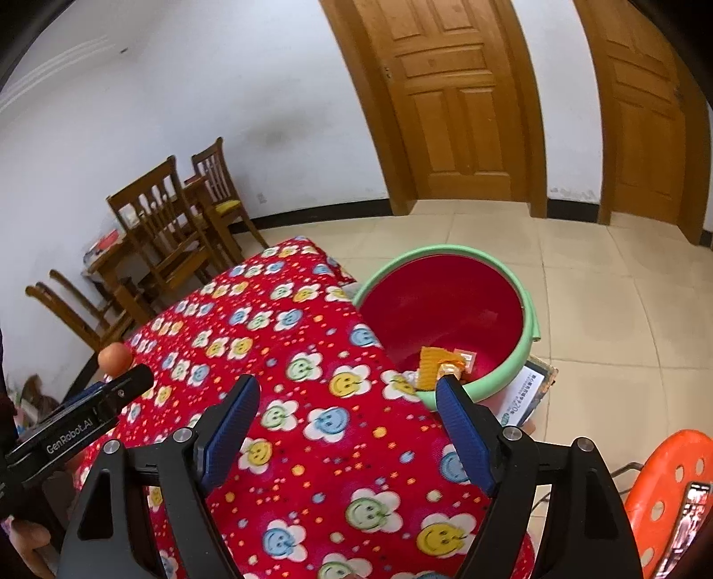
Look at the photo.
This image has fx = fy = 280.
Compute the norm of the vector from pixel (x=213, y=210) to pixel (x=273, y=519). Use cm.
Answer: 160.5 centimeters.
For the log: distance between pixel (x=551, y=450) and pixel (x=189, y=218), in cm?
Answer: 153.2 centimeters.
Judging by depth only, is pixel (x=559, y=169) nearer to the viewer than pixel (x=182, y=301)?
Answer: No.
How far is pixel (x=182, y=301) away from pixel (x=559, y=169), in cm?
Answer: 168.1 centimeters.
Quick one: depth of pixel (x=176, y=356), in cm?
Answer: 36.5 centimeters.
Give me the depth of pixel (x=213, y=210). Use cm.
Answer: 139.8 centimeters.
